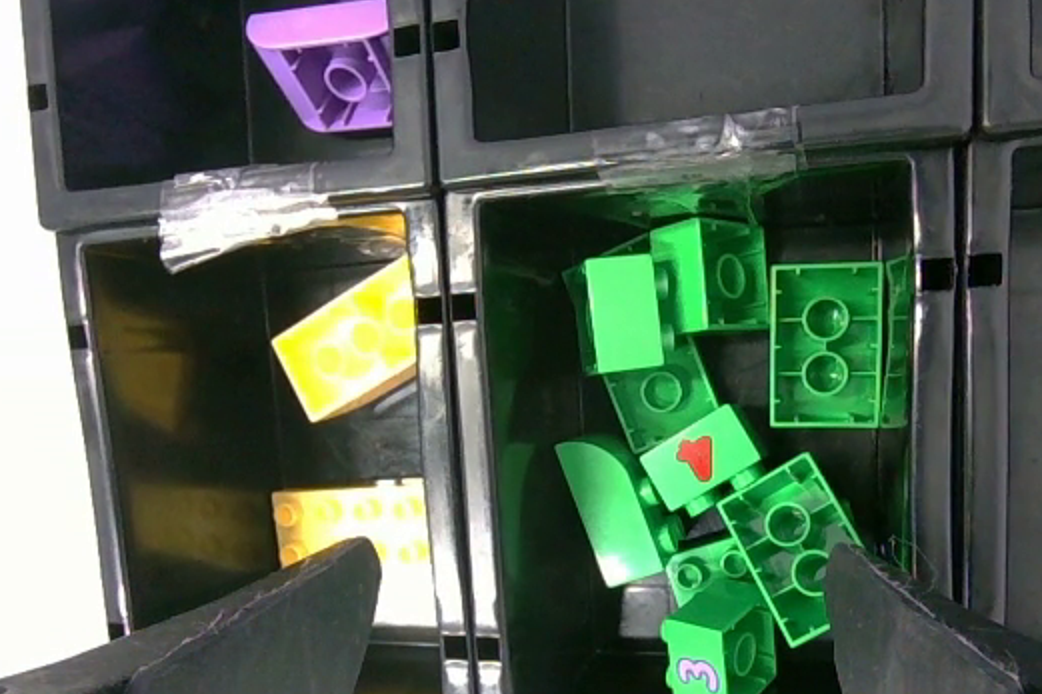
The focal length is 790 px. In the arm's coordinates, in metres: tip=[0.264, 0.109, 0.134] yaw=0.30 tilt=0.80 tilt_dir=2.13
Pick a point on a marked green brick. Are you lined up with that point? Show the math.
Marked green brick: at (703, 461)
Going straight down, the gripper lands at: (686, 494)
Offset right in the image: about 0.005 m
Offset up in the image: about 0.010 m
Image right, in the arm's axes = (cos(yaw), sin(yaw)) = (cos(0.30), sin(0.30)) = (0.955, 0.296)
Image up, in the arm's axes = (-sin(yaw), cos(yaw)) = (-0.296, 0.955)
Move = offset right * image right + offset up * image up = 0.005 * (0.955, 0.296) + 0.010 * (-0.296, 0.955) = (0.002, 0.011) m
Goal = tip + move = (0.264, 0.109) + (0.002, 0.011) = (0.266, 0.120) m
Distance to move = sqrt(0.002^2 + 0.011^2) = 0.011 m
Lined up (within 0.02 m)? 0.011 < 0.02, so yes
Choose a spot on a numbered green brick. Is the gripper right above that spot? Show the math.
Numbered green brick: at (713, 665)
Going straight down, the gripper lands at: (686, 494)
Offset right in the image: about 0.010 m
Offset up in the image: about -0.048 m
Image right, in the arm's axes = (cos(yaw), sin(yaw)) = (cos(0.30), sin(0.30)) = (0.955, 0.296)
Image up, in the arm's axes = (-sin(yaw), cos(yaw)) = (-0.296, 0.955)
Move = offset right * image right + offset up * image up = 0.010 * (0.955, 0.296) + (-0.048) * (-0.296, 0.955) = (0.024, -0.043) m
Goal = tip + move = (0.264, 0.109) + (0.024, -0.043) = (0.288, 0.066) m
Distance to move = sqrt(0.024^2 + (-0.043)^2) = 0.049 m
Lined up (within 0.02 m)? 0.049 >= 0.02, so no
